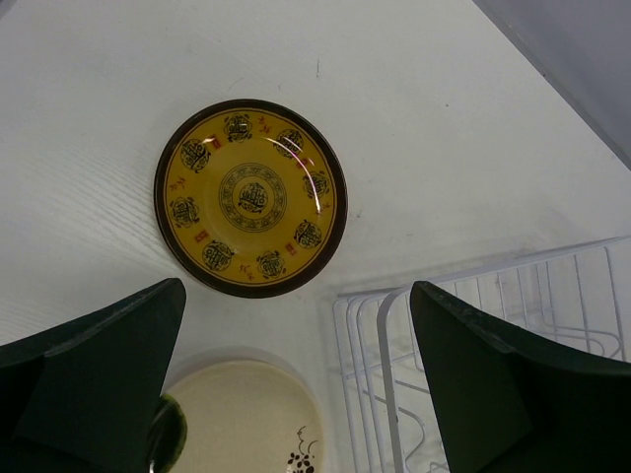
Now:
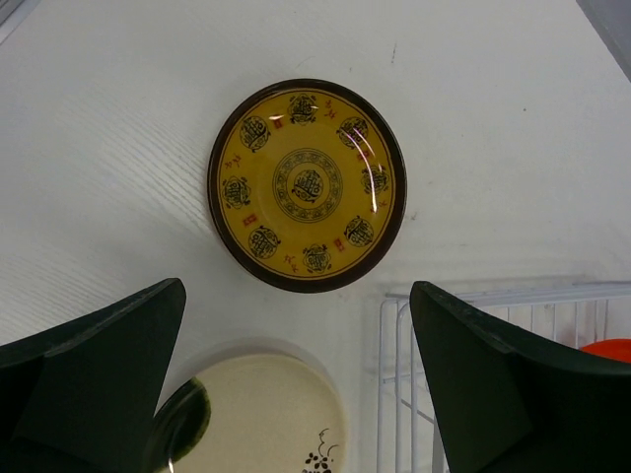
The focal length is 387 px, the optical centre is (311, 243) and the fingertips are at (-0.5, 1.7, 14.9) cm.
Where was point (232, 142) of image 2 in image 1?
[175, 166]
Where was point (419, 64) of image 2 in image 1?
[343, 75]
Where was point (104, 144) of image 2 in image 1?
[49, 182]
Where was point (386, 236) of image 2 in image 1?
[334, 235]
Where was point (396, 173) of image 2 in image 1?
[335, 176]
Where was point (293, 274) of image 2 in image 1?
[250, 282]
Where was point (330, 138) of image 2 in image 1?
[268, 151]
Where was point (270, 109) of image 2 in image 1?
[207, 131]
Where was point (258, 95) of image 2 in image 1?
[193, 119]
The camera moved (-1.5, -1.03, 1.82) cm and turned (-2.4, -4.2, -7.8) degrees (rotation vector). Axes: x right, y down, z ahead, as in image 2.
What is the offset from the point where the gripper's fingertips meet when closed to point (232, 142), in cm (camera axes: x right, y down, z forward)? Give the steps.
Same point in image 1: (175, 166)
Lens distortion: small, but there's too little parallax to triangulate reliably
Estimated depth ~ 25.8 cm
Right of the camera = (x - centre x) * depth / focal length = (232 - 311) * 25.8 / 387 = -5.3 cm
Down from the camera = (y - centre y) * depth / focal length = (142 - 243) * 25.8 / 387 = -6.7 cm
Offset = (right, down, depth) - fingertips = (-5.3, -6.7, 25.8) - (-0.5, 1.7, 14.9) = (-4.8, -8.4, 10.9) cm
Between the fingers? no
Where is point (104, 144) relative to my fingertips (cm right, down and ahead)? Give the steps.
Same point in image 1: (49, 182)
Lens distortion: small
Corrected for the turn = (49, 182) rotated by (2.4, 4.2, 7.8) degrees = (97, 136)
Parallax in y = 136 - 144 = -8 px, too small to triangulate
Estimated depth ~ 23.9 cm
Right of the camera ~ -13.0 cm
Down from the camera ~ -6.2 cm
Offset = (right, down, depth) - fingertips = (-13.0, -6.2, 23.9) - (-0.5, 1.7, 14.9) = (-12.5, -7.9, 9.0) cm
Between the fingers? no
